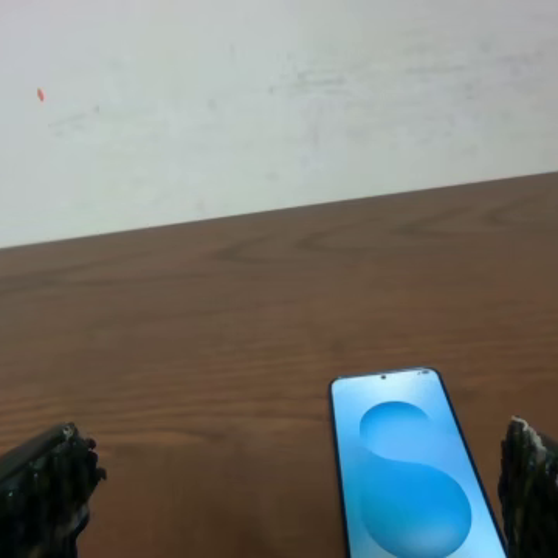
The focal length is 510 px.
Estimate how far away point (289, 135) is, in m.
0.573
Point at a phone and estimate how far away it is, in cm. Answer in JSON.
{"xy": [416, 510], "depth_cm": 25.2}
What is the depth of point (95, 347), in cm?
41.1
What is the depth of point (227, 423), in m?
0.326
